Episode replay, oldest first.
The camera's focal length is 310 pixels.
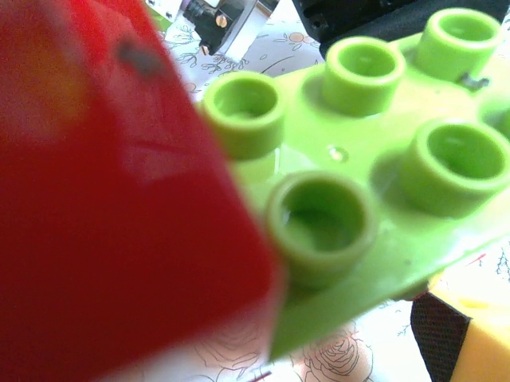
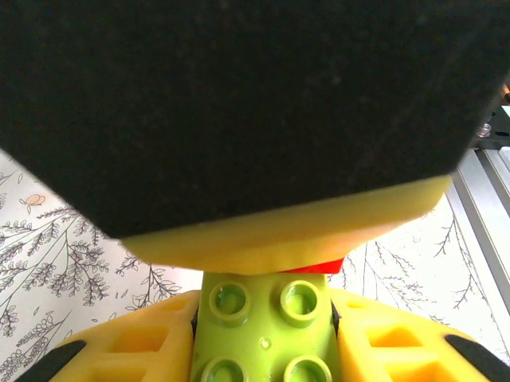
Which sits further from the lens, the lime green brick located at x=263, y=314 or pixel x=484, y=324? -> Pixel x=484, y=324
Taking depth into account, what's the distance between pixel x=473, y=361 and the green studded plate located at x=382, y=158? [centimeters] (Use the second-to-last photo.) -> 5.1 cm
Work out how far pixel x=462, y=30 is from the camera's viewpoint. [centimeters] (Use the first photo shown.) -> 6.6 cm
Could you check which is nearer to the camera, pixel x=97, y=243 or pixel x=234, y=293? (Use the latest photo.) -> Pixel x=234, y=293
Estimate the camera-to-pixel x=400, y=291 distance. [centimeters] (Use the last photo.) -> 18.5 cm
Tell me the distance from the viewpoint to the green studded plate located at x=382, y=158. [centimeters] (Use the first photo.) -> 5.6 cm
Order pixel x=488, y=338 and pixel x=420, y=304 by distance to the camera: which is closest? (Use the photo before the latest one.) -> Pixel x=488, y=338
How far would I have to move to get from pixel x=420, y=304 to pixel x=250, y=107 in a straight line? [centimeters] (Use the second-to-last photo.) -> 7.5 cm
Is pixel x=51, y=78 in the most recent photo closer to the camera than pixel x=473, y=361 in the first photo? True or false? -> True
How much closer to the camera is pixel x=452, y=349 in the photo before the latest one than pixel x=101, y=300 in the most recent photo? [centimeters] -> 10.6 cm
